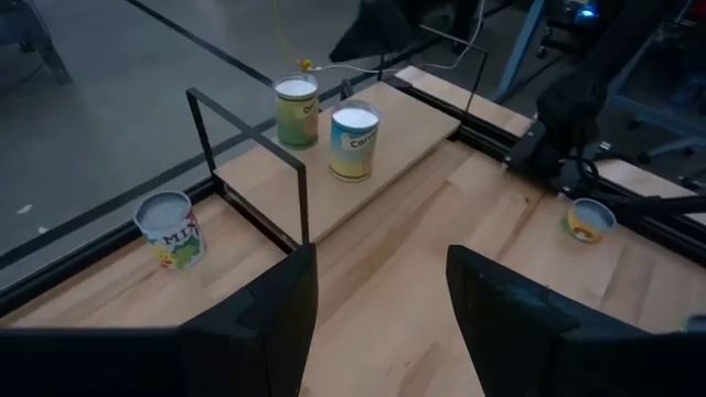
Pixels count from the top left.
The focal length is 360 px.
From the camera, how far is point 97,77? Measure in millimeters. 2308
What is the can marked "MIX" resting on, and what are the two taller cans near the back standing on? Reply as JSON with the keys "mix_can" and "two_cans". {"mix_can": "wooden tabletop", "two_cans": "raised wooden shelf with black metal ends"}
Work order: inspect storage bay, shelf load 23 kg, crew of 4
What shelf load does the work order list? The work order lists a shelf load of 23 kg.
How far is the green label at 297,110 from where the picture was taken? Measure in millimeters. 529
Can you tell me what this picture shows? A dark two-fingered gripper reaches over a workbench where several colourfully labelled cans are set out, with other equipment in the dim background.
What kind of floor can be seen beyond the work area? It is a smooth grey floor that looks like concrete.
